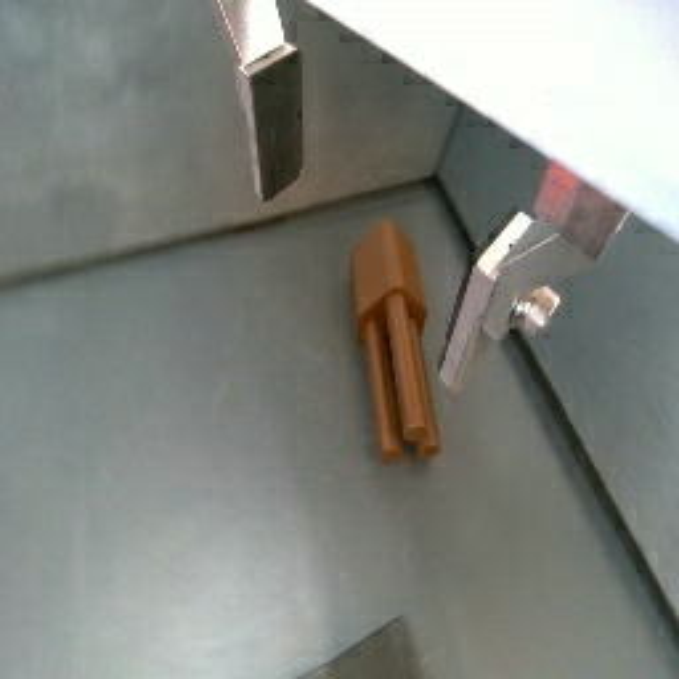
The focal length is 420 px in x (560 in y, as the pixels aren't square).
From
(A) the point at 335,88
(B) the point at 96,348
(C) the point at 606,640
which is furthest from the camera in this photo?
(A) the point at 335,88

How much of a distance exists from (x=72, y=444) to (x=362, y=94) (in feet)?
0.790

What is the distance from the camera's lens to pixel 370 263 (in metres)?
0.241

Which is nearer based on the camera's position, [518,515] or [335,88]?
[518,515]

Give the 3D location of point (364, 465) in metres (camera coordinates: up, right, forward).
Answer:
(-0.048, 0.017, 0.217)

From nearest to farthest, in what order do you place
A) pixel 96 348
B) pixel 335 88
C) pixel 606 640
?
pixel 606 640, pixel 96 348, pixel 335 88

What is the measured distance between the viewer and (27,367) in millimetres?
238

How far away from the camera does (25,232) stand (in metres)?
0.255

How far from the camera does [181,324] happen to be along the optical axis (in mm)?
254

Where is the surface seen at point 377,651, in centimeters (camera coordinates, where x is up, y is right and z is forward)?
(-8.6, 1.7, 15.3)

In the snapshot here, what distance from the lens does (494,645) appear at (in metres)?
0.181

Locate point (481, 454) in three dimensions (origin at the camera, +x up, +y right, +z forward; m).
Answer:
(-0.045, 0.080, 0.221)

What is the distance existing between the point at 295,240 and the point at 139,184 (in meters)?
0.104

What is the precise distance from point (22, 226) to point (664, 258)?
360 mm

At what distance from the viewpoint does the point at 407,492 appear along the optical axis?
0.692 ft

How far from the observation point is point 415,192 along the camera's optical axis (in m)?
0.313

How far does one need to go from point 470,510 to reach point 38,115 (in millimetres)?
298

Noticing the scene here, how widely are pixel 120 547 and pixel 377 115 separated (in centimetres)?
25.3

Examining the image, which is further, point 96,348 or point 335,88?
point 335,88

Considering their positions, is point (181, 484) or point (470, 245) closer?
point (181, 484)

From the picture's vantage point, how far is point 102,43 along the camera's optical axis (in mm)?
247

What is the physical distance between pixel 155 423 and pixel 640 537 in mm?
243

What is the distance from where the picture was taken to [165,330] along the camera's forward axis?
252mm
